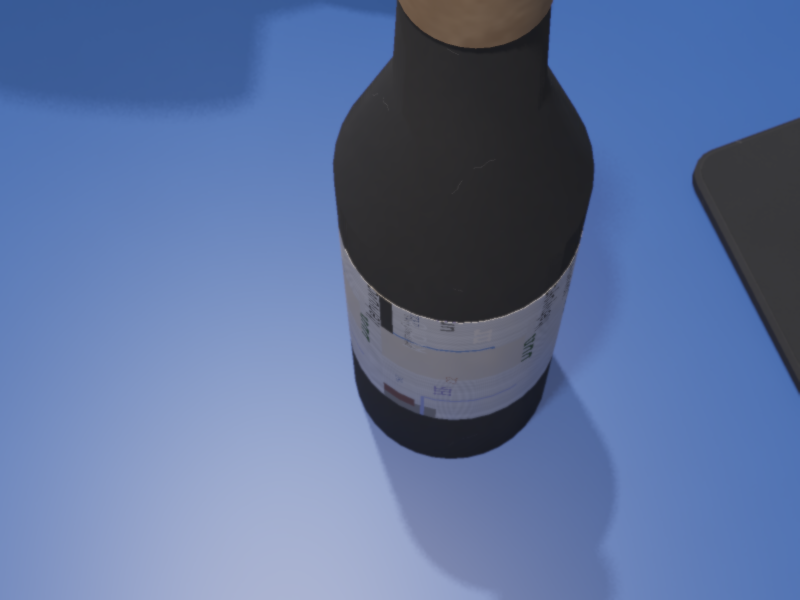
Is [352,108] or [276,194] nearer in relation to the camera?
[352,108]

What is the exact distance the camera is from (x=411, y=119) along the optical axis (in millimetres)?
317

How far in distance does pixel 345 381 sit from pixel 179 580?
0.257 ft

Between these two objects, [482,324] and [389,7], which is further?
[389,7]

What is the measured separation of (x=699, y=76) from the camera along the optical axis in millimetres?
525

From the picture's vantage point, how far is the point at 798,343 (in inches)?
18.91

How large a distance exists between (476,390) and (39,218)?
0.172 m

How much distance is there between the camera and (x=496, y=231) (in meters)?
0.336

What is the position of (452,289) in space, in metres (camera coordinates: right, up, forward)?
(0.012, 0.002, 0.351)

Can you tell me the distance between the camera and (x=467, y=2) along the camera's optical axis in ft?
0.884

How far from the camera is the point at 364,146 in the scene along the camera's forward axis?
33.9 cm

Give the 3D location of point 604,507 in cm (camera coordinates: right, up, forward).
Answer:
(6.1, -6.2, 47.0)

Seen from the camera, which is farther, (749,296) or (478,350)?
(749,296)

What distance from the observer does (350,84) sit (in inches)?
20.66

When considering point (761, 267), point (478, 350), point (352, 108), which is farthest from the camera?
point (761, 267)

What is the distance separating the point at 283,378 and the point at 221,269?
0.042 metres

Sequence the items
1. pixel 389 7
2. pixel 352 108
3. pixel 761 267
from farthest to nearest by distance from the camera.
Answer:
pixel 389 7 → pixel 761 267 → pixel 352 108

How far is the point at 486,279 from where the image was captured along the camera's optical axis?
0.347m

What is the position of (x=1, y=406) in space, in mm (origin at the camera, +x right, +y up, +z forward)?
(-123, -33, 483)

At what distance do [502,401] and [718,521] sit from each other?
8.4 centimetres

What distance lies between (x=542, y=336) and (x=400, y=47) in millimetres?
124

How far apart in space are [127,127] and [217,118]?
0.030m

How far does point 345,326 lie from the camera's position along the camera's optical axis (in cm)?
49.2
